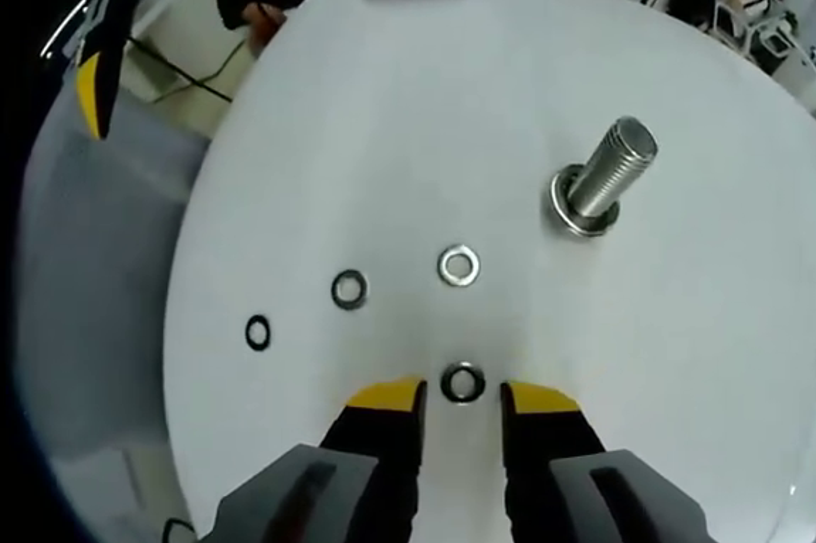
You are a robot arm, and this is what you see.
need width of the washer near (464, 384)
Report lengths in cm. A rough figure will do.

2 cm

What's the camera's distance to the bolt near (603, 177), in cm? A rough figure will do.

10 cm

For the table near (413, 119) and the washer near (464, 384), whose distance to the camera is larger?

the table

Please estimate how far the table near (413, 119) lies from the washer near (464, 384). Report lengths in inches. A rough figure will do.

6 in

